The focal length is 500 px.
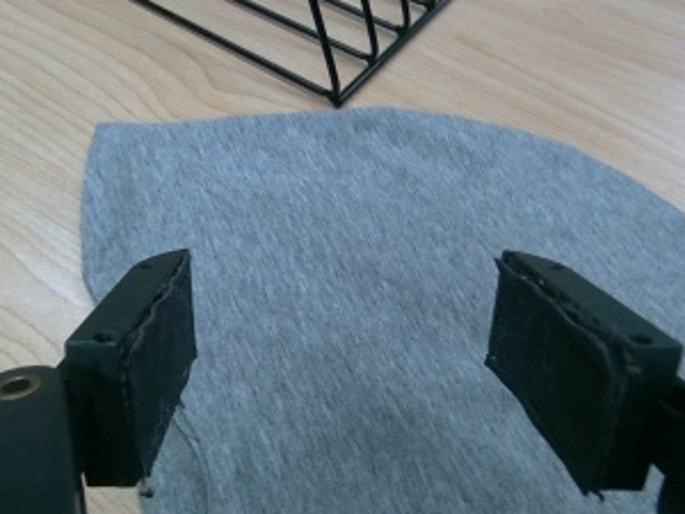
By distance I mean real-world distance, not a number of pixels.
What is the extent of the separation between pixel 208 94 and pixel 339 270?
0.340ft

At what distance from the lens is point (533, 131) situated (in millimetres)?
225

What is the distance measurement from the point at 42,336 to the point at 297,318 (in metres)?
0.079

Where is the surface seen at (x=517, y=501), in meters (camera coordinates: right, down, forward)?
(0.046, 0.065, 0.137)

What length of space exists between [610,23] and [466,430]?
24.8 centimetres

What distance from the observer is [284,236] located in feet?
0.567

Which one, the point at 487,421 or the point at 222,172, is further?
the point at 222,172

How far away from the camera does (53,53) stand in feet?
0.702

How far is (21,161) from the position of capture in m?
0.179

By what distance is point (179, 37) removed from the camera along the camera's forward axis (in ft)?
0.757

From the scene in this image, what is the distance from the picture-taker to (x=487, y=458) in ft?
0.468

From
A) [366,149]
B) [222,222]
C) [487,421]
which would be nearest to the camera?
[487,421]

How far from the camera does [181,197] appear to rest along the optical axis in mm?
174

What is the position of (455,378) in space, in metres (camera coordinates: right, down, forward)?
(0.034, 0.037, 0.154)

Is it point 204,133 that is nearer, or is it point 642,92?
point 204,133

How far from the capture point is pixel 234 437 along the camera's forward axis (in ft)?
0.440

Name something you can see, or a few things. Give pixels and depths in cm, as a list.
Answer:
- flat grey fabric (366, 227): 17.9 cm

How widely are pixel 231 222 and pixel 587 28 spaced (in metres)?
0.228
